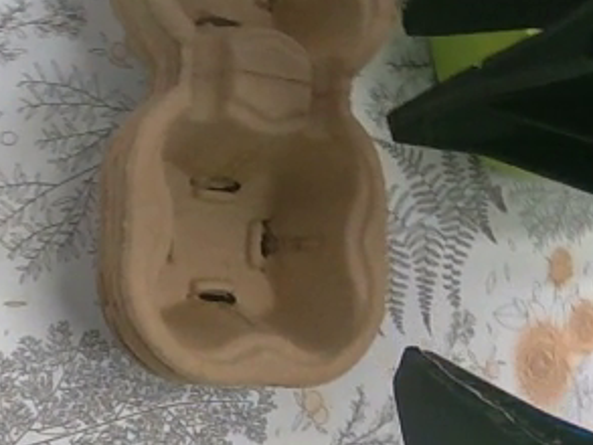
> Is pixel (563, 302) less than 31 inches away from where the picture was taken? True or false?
True
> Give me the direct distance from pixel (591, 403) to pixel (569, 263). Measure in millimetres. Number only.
80
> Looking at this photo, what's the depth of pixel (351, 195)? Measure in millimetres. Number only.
304
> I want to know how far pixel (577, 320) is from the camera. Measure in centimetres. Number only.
47.3
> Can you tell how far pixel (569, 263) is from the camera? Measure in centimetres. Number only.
47.4
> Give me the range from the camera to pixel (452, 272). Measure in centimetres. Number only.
42.2
